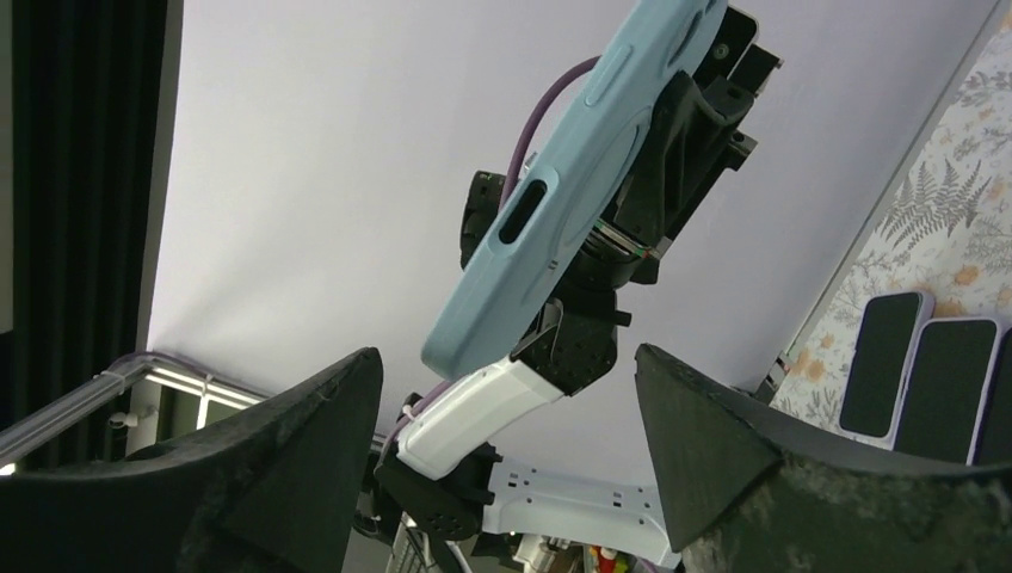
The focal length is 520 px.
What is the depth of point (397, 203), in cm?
74.4
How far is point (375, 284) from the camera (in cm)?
79.1
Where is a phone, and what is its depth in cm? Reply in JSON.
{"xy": [898, 313], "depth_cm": 50.6}
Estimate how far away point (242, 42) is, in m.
0.684
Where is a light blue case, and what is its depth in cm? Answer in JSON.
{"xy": [662, 41], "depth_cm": 12.9}
